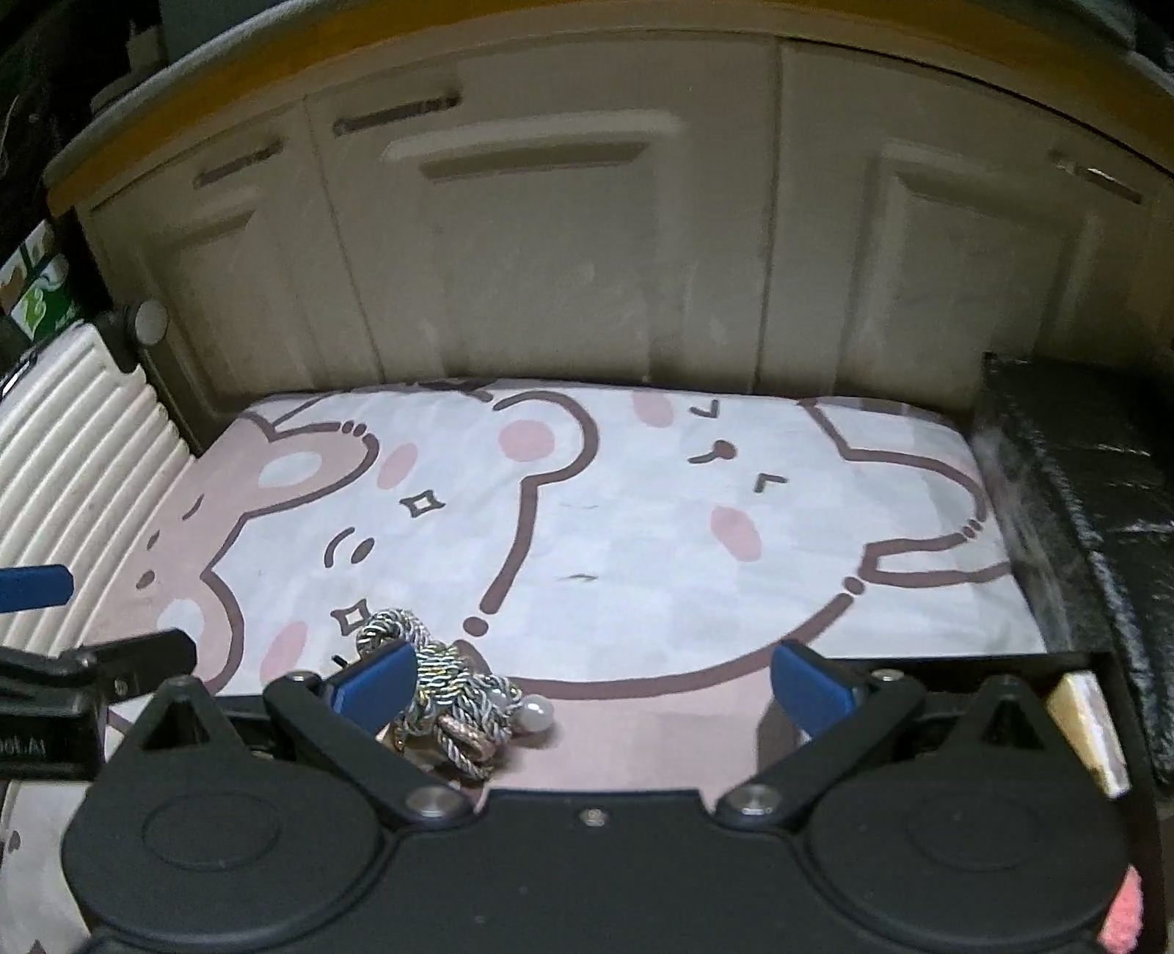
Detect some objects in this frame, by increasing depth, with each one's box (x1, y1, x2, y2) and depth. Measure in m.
braided rope hair tie: [356, 608, 554, 782], 0.238 m
beige cabinet: [761, 43, 1170, 409], 0.310 m
beige cabinet: [309, 36, 777, 390], 0.356 m
beige cabinet: [87, 104, 379, 445], 0.383 m

